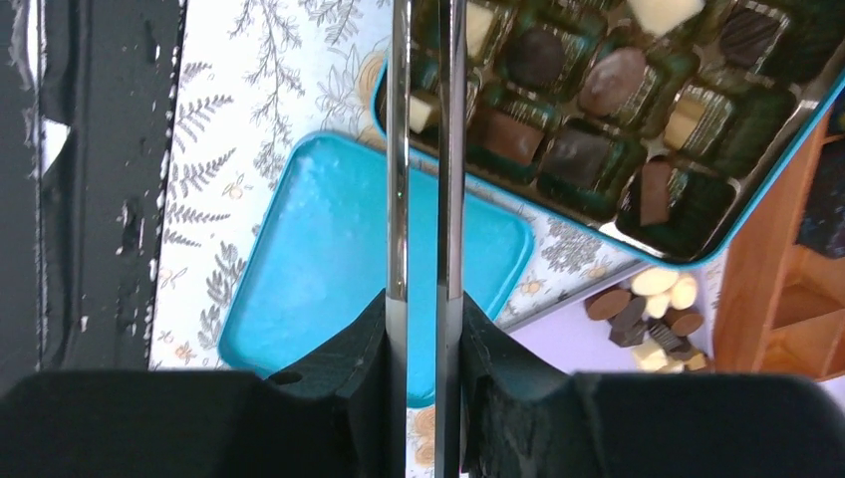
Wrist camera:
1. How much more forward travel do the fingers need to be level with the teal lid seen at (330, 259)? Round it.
10 cm
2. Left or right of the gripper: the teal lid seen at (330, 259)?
left
